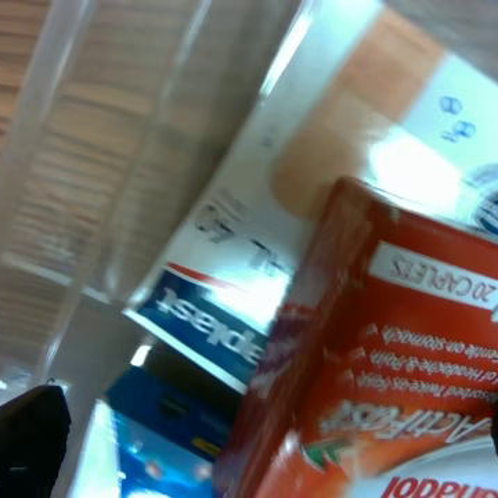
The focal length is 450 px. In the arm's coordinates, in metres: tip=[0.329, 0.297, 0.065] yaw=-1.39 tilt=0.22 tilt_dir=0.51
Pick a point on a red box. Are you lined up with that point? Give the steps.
Red box: pixel (430, 316)
Spot straight below the gripper: (273, 412)
Gap right in the image ≈ 0.030 m
Gap up in the image ≈ 0.024 m
Image right, in the arm's axes = (cos(yaw), sin(yaw)) = (cos(-1.39), sin(-1.39)) = (0.180, -0.984)
Image up, in the arm's axes = (-sin(yaw), cos(yaw)) = (0.984, 0.180)
Move = gap right * image right + gap up * image up = 0.030 * (0.180, -0.984) + 0.024 * (0.984, 0.180) = (0.029, -0.025) m
New position = tip + move = (0.329, 0.297) + (0.029, -0.025) = (0.358, 0.272) m
Length of the move = sqrt(0.029^2 + (-0.025)^2) = 0.038 m
Lined up (within 0.02 m)? 0.038 >= 0.02, so no
